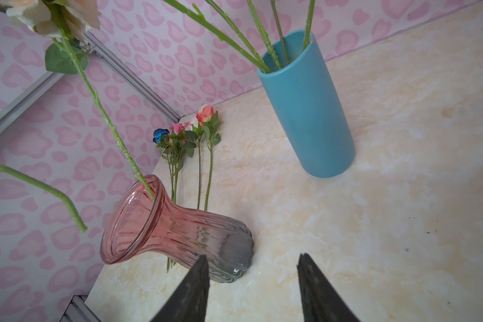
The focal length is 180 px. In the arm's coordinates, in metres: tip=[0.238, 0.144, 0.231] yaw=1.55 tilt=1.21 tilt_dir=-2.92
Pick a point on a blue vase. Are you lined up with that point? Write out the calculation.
Blue vase: at (299, 87)
Where the gripper would land if lowered straight down: (338, 294)
Gap right in the picture ≈ 0.045 m, after correcting for the viewing angle (in raw pixels, the point is left of the landing spot)
Gap up in the picture ≈ 0.167 m
Picture right, in the arm's axes = (cos(yaw), sin(yaw)) = (cos(1.55), sin(1.55)) = (0.021, 1.000)
Picture up, in the arm's axes = (-sin(yaw), cos(yaw)) = (-1.000, 0.021)
Move = gap right * picture right + gap up * picture up = 0.045 * (0.021, 1.000) + 0.167 * (-1.000, 0.021) = (-0.166, 0.049) m
Target = tip + move = (0.238, 0.144) + (-0.166, 0.049) = (0.072, 0.193) m
Distance to move = sqrt((-0.166)^2 + 0.049^2) = 0.173 m
Lined up (within 0.02 m)? 0.173 >= 0.02, so no
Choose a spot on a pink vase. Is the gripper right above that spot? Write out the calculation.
Pink vase: at (161, 227)
Where the gripper would land if lowered straight down: (338, 294)
Gap right in the picture ≈ -0.136 m
Gap up in the picture ≈ 0.054 m
Picture right, in the arm's axes = (cos(yaw), sin(yaw)) = (cos(1.55), sin(1.55)) = (0.021, 1.000)
Picture up, in the arm's axes = (-sin(yaw), cos(yaw)) = (-1.000, 0.021)
Move = gap right * picture right + gap up * picture up = -0.136 * (0.021, 1.000) + 0.054 * (-1.000, 0.021) = (-0.057, -0.135) m
Target = tip + move = (0.238, 0.144) + (-0.057, -0.135) = (0.181, 0.009) m
Distance to move = sqrt((-0.057)^2 + (-0.135)^2) = 0.147 m
Lined up (within 0.02 m)? 0.147 >= 0.02, so no
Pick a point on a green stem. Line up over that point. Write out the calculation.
Green stem: at (263, 34)
Where the gripper would land if lowered straight down: (338, 294)
Gap right in the picture ≈ 0.027 m, after correcting for the viewing angle (in raw pixels, the point is left of the landing spot)
Gap up in the picture ≈ 0.231 m
Picture right, in the arm's axes = (cos(yaw), sin(yaw)) = (cos(1.55), sin(1.55)) = (0.021, 1.000)
Picture up, in the arm's axes = (-sin(yaw), cos(yaw)) = (-1.000, 0.021)
Move = gap right * picture right + gap up * picture up = 0.027 * (0.021, 1.000) + 0.231 * (-1.000, 0.021) = (-0.230, 0.032) m
Target = tip + move = (0.238, 0.144) + (-0.230, 0.032) = (0.008, 0.176) m
Distance to move = sqrt((-0.230)^2 + 0.032^2) = 0.232 m
Lined up already (within 0.02 m)? 0.232 >= 0.02, so no
